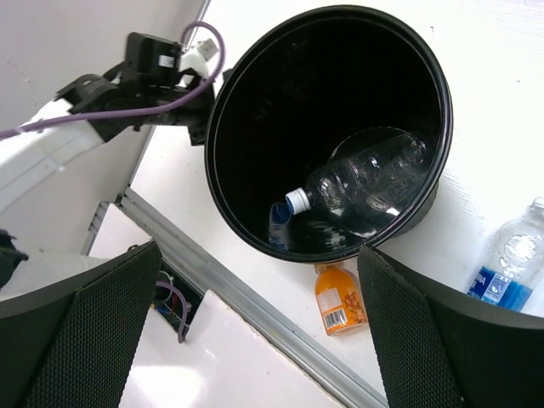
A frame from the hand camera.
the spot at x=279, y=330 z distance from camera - 594 millimetres.
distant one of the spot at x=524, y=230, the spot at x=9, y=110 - The spot at x=9, y=110.
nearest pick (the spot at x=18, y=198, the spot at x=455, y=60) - The spot at x=18, y=198.
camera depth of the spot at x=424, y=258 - 486 millimetres.
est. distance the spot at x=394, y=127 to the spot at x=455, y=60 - 130 millimetres.
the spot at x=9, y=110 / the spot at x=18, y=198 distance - 369 millimetres.
